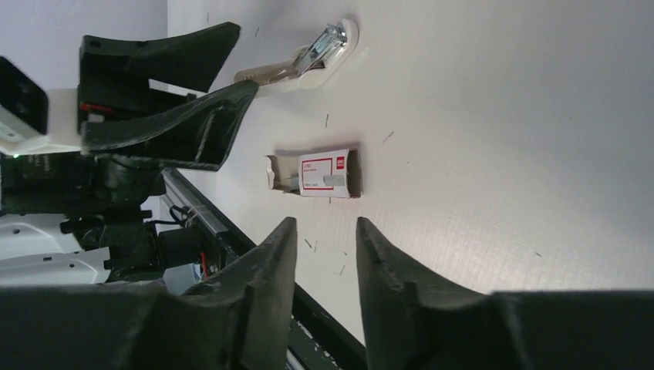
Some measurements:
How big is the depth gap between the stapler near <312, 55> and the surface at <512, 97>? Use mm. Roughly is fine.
102
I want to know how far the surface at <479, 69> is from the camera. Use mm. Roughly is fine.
184
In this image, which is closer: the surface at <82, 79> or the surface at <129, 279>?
surface at <82, 79>
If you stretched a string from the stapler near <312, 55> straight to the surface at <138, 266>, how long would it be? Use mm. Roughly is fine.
401
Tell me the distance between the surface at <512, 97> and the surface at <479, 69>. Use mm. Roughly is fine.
25
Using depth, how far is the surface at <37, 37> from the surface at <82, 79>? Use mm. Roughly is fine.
520
